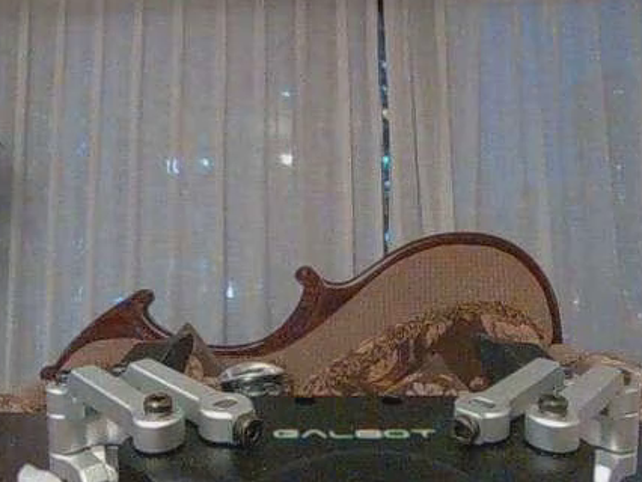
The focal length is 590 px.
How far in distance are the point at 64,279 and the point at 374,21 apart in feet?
6.08

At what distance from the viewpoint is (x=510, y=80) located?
2639mm

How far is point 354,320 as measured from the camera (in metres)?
1.96

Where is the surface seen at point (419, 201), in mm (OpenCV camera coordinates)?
(441, -182, 2648)

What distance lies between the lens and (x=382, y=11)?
106.13 inches

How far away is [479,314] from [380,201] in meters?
1.01

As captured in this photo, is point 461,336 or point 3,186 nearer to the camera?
point 461,336

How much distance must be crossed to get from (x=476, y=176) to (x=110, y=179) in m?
1.66

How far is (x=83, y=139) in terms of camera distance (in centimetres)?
269.7

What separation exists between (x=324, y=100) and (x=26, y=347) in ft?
5.79

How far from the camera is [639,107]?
102.28 inches

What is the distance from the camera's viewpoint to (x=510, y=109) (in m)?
2.63

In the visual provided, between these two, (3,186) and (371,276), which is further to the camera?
(3,186)

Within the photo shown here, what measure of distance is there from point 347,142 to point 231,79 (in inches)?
24.09

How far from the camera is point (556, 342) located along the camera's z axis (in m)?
1.94

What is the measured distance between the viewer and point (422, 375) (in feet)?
5.36

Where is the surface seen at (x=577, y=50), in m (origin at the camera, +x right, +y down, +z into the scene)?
(1.160, -0.862, 2.633)

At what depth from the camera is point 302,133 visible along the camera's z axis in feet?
8.66

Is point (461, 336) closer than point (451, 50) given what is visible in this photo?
Yes

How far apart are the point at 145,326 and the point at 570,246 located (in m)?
1.79

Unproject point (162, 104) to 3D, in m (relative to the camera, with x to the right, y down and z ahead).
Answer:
(-0.736, -0.634, 2.681)
